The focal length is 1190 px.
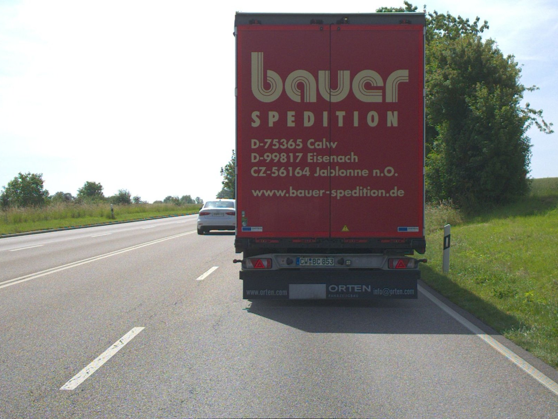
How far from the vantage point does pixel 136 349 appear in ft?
38.5

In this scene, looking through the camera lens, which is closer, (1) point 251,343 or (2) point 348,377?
(2) point 348,377

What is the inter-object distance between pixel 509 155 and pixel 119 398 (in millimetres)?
36164

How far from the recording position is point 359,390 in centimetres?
934

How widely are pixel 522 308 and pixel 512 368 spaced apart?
5.51m

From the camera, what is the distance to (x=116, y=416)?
8.19 meters

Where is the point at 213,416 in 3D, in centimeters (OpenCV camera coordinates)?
(-45, 142, 826)

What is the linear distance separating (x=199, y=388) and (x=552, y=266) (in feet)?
52.1

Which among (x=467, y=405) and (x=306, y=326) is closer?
(x=467, y=405)

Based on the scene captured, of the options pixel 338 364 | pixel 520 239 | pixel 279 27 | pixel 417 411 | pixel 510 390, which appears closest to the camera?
pixel 417 411

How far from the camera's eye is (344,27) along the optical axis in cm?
1551

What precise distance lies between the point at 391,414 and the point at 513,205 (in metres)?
35.8

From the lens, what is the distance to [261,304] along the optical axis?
1629 centimetres

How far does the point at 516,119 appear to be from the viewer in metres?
43.3

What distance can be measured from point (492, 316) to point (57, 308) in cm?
566

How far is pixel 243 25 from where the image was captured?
1518cm

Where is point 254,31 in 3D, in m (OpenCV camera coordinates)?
(-0.32, -2.30, 15.50)

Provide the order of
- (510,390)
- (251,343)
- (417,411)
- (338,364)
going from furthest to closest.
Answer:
(251,343), (338,364), (510,390), (417,411)

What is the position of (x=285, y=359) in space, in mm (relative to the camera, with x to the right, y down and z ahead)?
(61, 1389, 11186)

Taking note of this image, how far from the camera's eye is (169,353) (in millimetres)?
11468

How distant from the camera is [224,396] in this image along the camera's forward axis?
9.03 meters

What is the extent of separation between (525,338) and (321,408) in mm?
4842

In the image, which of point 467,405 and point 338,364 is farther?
point 338,364
